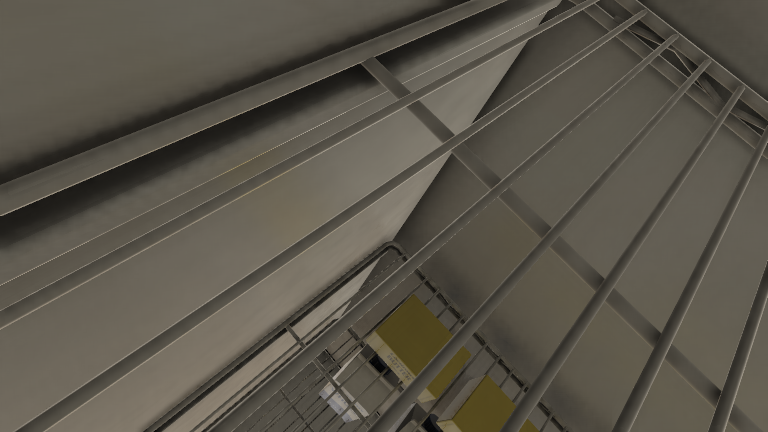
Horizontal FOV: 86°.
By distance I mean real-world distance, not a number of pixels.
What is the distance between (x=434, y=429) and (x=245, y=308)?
0.373 m

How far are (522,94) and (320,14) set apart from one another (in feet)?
0.246

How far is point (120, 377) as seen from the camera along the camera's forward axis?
73mm

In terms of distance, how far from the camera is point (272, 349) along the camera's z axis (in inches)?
20.72

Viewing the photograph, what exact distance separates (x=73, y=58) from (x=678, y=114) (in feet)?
0.976

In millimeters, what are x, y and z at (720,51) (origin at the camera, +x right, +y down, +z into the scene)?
(183, -89, 222)

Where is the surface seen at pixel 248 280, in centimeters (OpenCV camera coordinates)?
(-2.9, 1.4, 8.6)

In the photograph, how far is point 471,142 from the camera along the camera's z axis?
377 millimetres

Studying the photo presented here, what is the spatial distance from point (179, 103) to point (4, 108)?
35 mm

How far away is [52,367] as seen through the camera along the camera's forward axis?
158mm

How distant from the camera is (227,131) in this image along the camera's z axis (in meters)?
0.117

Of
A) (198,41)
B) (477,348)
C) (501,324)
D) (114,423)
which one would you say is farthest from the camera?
(477,348)

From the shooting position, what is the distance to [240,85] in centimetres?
11.4

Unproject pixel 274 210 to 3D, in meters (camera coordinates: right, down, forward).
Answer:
(-0.052, -0.003, 0.196)

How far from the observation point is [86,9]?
2.82 inches

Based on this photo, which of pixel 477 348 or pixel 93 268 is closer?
pixel 93 268

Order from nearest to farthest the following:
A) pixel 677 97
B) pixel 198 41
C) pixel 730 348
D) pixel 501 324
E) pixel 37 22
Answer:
pixel 37 22
pixel 198 41
pixel 677 97
pixel 730 348
pixel 501 324

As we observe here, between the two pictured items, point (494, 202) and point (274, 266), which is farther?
point (494, 202)

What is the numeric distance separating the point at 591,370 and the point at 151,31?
1.538 ft

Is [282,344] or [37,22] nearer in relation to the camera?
[37,22]

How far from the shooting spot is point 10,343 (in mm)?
128

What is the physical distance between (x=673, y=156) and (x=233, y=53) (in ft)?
0.910

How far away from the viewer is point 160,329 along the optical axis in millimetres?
207
